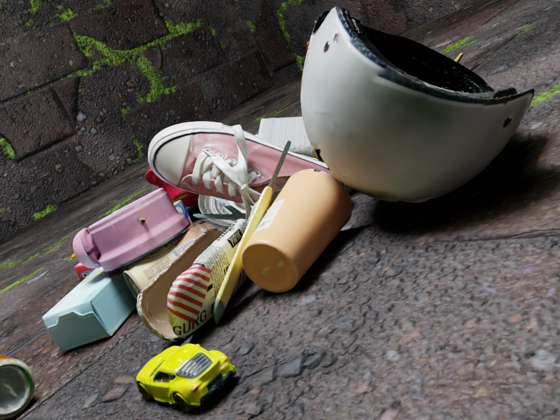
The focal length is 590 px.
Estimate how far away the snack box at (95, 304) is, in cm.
73.7
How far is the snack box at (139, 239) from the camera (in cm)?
90.3
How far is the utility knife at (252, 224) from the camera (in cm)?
59.3
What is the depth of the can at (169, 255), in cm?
69.2
